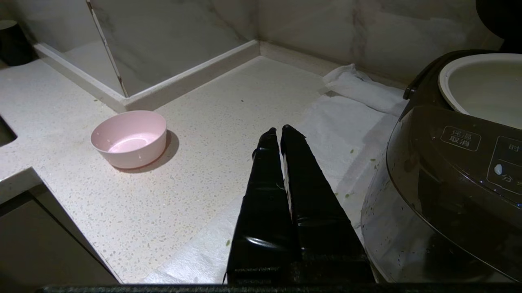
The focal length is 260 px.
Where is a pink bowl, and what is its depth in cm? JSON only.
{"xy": [129, 135], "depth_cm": 48.8}
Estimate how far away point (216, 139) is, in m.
0.49
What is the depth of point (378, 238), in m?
0.24
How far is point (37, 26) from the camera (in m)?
0.65
